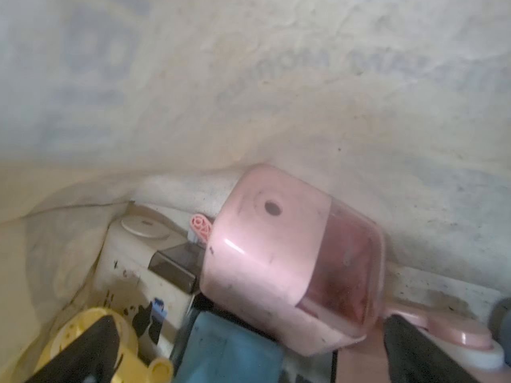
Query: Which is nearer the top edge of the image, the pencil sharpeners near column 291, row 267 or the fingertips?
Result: the pencil sharpeners near column 291, row 267
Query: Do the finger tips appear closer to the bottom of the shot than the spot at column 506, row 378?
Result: no
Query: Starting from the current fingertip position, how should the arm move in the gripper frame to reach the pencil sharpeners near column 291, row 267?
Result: right 16mm; up 8mm; forward 21mm
